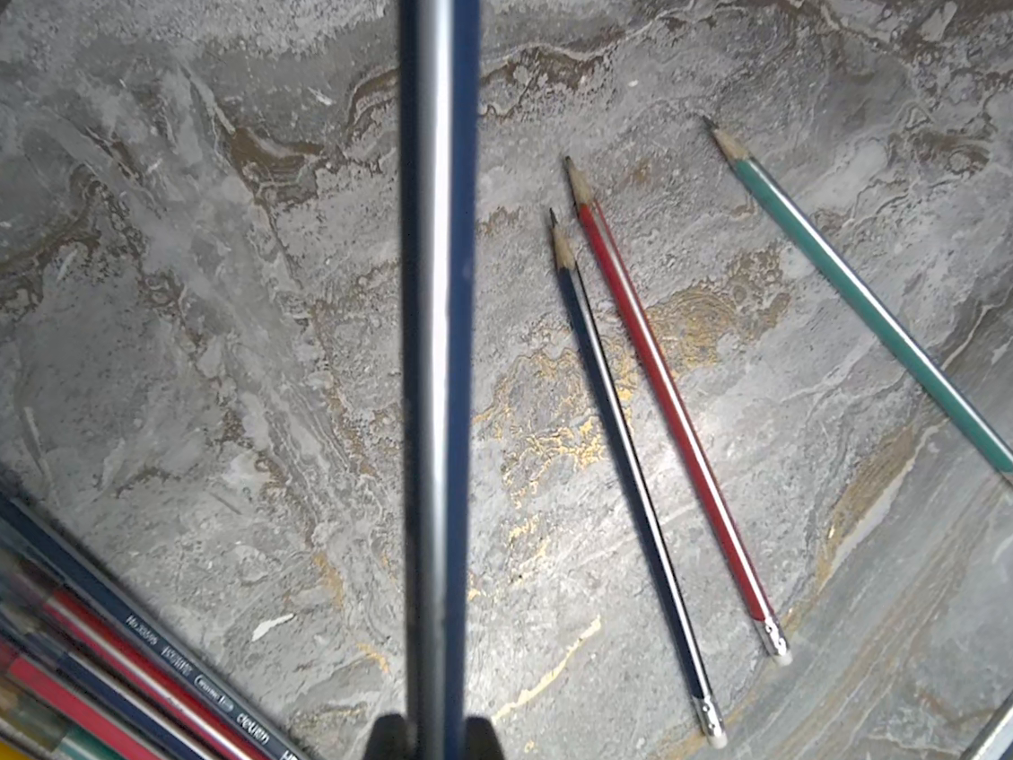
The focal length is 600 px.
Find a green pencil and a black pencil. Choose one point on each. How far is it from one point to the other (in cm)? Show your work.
Green pencil: at (876, 312), depth: about 21.0 cm
Black pencil: at (635, 475), depth: about 20.6 cm
Offset across the image: about 10.1 cm
Depth offset = 21.0 - 20.6 = 0.4 cm
Straight-line distance = sqrt(offset across the image^2 + depth offset^2) = sqrt(10.1^2 + 0.4^2) = 10.1 cm
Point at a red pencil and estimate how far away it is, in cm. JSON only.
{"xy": [676, 410], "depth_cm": 20.5}
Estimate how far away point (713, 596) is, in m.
0.218
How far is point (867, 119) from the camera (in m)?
0.210
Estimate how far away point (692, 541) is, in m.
0.215
